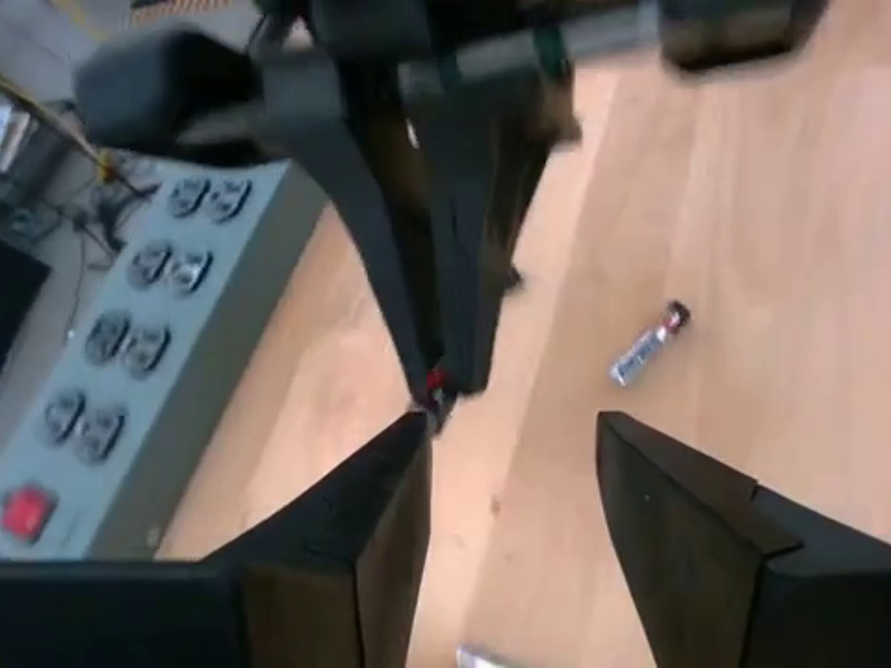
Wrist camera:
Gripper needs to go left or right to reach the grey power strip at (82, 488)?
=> Left
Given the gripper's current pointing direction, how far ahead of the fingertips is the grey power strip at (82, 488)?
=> 164 millimeters
